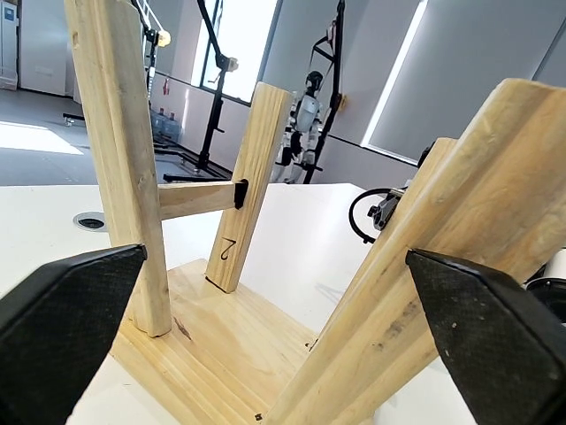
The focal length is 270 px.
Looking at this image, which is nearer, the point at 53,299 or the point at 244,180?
the point at 53,299

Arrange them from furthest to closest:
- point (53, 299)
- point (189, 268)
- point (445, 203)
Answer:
point (189, 268), point (445, 203), point (53, 299)

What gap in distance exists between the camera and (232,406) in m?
0.20

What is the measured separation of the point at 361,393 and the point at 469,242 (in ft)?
0.30

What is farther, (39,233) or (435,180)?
(39,233)

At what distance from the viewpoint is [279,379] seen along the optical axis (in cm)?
23.2

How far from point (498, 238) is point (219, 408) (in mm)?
199

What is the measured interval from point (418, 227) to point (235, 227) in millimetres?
213

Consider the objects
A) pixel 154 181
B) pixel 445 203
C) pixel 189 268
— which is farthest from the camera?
pixel 189 268

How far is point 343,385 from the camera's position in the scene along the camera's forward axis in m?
0.14

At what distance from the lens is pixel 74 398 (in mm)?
68

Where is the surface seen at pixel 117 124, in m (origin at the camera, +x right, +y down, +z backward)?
(-0.095, -0.062, -0.155)

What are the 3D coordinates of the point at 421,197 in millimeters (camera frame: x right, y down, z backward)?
(53, -13, -102)

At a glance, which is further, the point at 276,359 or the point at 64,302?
the point at 276,359

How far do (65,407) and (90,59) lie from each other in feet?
0.55

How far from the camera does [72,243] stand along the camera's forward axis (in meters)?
0.31

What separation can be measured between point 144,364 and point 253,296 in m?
0.14

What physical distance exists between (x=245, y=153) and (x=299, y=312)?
0.20 m

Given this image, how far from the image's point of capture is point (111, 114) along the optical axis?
154 mm

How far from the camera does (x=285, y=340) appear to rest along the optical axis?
0.899ft

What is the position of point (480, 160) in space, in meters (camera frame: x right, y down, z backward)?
(0.067, -0.024, -0.091)

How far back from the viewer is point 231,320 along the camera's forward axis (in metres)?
0.27

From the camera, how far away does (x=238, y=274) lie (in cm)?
31.3
